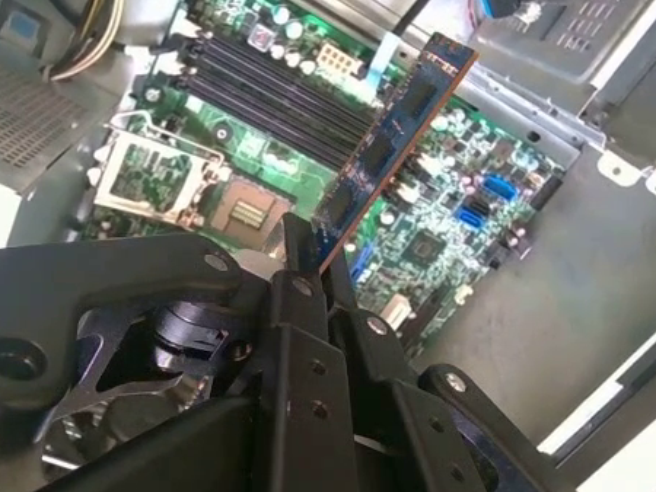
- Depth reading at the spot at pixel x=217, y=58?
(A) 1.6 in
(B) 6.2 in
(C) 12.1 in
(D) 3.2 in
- C
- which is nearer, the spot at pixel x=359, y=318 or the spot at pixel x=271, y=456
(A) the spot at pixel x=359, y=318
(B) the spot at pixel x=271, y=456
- B
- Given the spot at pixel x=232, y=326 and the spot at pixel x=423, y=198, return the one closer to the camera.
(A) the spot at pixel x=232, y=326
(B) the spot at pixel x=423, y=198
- A
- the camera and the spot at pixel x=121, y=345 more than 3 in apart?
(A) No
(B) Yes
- B
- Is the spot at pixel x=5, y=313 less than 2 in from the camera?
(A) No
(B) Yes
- A
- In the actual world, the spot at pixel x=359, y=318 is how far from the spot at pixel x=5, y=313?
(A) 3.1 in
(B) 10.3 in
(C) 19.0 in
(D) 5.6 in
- A
